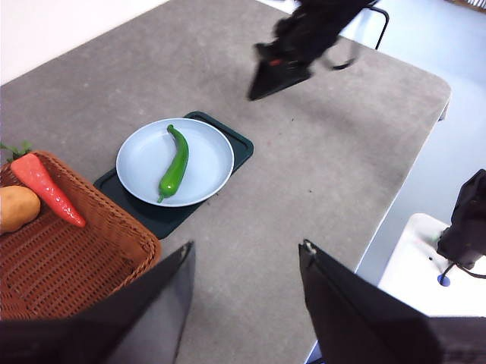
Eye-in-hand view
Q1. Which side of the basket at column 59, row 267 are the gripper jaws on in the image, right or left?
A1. right

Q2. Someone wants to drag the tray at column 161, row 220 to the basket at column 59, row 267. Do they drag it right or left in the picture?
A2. left

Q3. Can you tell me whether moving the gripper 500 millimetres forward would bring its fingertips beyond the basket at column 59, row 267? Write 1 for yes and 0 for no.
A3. 1

